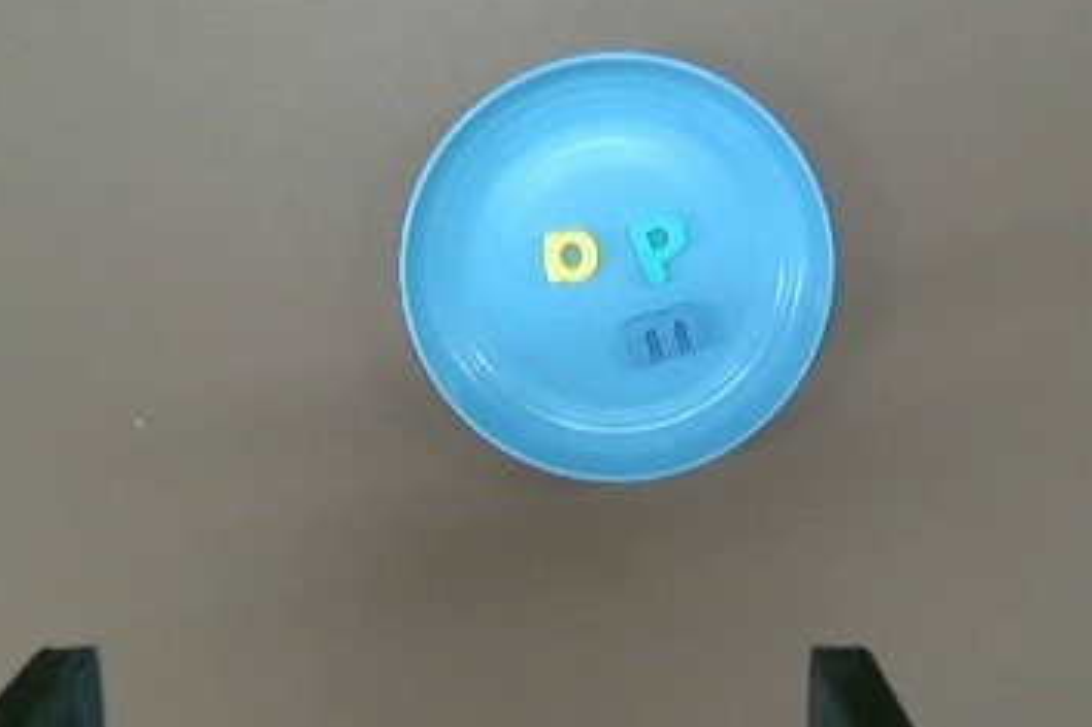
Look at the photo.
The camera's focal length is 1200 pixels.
Ignore everything else; how wide is the blue plate @ (x=620, y=239)? -> Around 19.7 cm across.
Checking: how far is the blue plate @ (x=620, y=239) from my camera right now? -> The depth is 56.2 cm.
